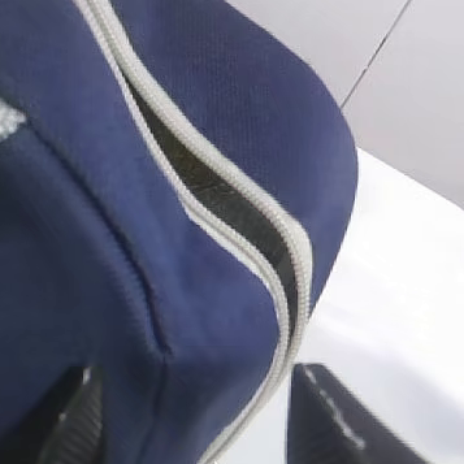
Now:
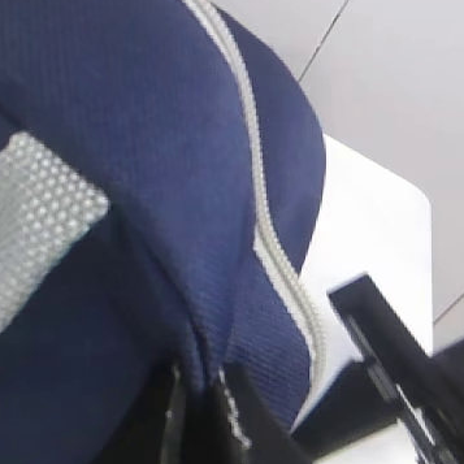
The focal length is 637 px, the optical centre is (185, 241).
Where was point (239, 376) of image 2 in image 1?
on the gripper
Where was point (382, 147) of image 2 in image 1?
[427, 170]
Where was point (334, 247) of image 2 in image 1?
[372, 266]
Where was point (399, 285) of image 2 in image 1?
[438, 306]
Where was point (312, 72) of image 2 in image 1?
[357, 93]
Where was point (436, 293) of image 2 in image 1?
out of view
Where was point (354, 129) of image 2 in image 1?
[398, 151]
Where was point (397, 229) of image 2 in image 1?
[438, 251]
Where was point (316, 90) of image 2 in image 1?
[361, 111]
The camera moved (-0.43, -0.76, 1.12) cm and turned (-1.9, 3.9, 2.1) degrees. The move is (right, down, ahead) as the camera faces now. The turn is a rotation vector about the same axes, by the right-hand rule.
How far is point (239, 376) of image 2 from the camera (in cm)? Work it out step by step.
Same point in image 1: it moves with the camera, so can't triangulate
Depth ≈ 11.0 cm
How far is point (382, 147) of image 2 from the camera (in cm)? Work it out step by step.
Same point in image 1: (427, 170)
Lens distortion: small
Without the rotation = (427, 170) rotated by (1.9, -3.9, -2.1) degrees = (376, 143)
Parallax in x = 376 - 382 = -6 px, too small to triangulate
Depth ≈ 89.1 cm
